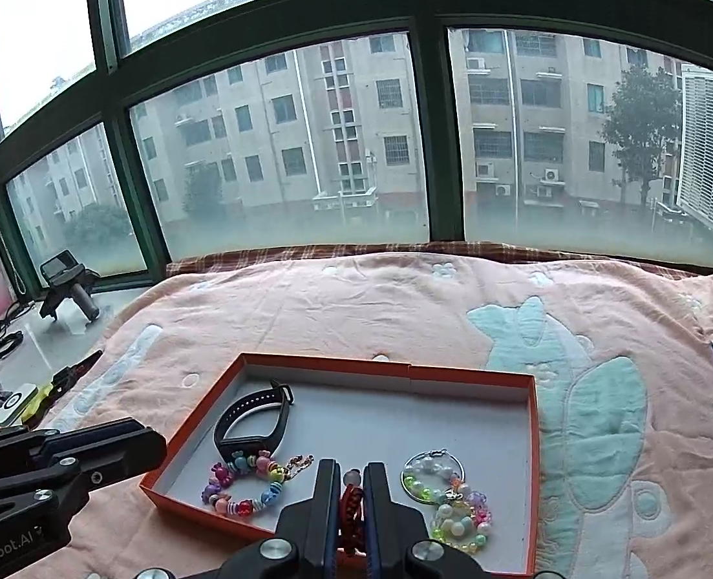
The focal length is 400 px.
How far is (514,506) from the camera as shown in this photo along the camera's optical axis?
9.32 inches

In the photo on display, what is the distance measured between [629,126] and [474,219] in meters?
0.325

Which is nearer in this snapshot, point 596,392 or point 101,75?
point 596,392

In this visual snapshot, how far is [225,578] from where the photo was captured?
0.192 ft

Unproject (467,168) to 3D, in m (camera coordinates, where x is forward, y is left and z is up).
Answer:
(0.603, -0.176, 0.198)

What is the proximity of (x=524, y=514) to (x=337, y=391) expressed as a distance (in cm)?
21.3

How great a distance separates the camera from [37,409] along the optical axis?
1.343ft

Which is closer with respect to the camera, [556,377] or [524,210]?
[556,377]

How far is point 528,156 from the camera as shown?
1.866 ft

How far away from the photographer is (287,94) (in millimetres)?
613

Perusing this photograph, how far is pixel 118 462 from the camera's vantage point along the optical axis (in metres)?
0.128

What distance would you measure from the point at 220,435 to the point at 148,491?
87 mm

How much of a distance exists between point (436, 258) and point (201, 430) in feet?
1.391

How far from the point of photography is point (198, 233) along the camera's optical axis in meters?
0.781

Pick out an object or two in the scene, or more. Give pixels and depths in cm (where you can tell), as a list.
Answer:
- black smartwatch (250,419): 35.9 cm
- orange tray (532,454): 25.7 cm
- red braided cord bracelet (350,515)
- pastel bead bracelet (446,494)
- colourful candy-bead bracelet (244,486)

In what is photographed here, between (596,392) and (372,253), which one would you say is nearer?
(596,392)

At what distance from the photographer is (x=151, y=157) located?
71.6 cm

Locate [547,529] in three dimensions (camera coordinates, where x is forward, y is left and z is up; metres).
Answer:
(0.216, -0.137, -0.160)
